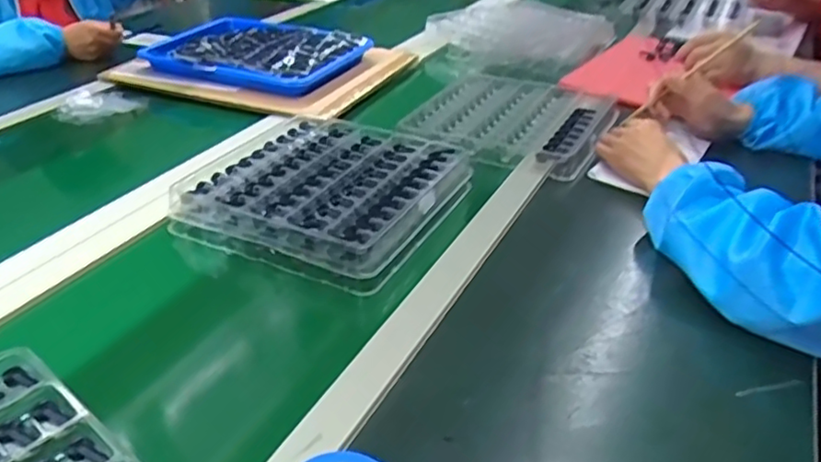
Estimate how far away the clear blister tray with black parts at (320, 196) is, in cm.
74.9
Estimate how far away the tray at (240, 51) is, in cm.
112.8
